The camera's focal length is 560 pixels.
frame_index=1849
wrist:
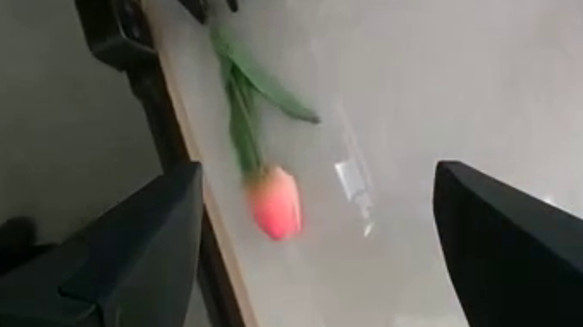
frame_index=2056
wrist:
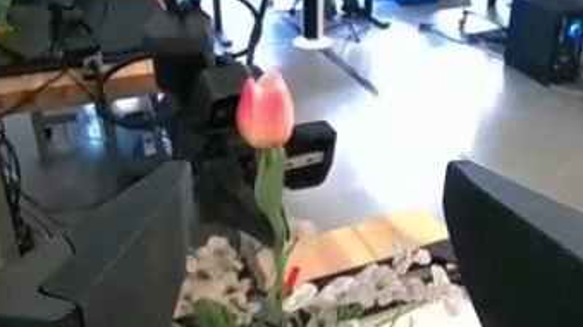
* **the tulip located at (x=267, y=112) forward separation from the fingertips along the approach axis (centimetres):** 22.1
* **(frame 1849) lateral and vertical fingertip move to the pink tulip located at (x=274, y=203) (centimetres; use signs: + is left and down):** [1.4, 13.1]
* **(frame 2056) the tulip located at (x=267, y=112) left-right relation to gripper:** left
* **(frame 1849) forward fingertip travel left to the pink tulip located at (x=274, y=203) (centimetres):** 20.6
